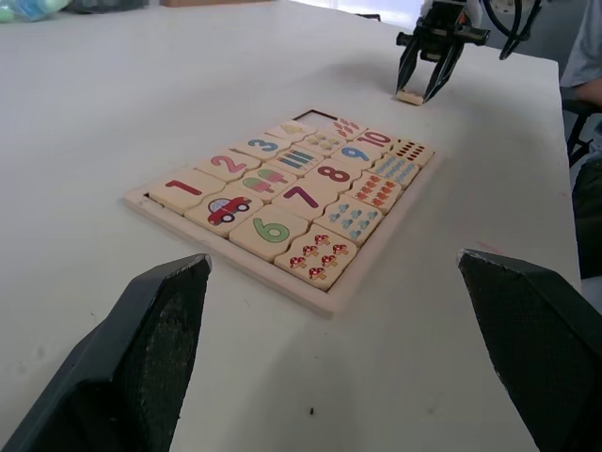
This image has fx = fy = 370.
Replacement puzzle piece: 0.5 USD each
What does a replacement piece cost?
0.5 USD
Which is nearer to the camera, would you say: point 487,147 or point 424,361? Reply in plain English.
Point 424,361 is nearer the lens.
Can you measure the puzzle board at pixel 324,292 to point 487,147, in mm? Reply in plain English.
They're about 246 mm apart.
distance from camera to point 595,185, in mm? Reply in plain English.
That's 757 mm.
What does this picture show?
A wooden number-matching puzzle sits on a white table between dark gripper fingers, while another gripper holds a small piece in the background.
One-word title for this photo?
Puzzle
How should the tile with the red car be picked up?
Grip its edges gently and lift
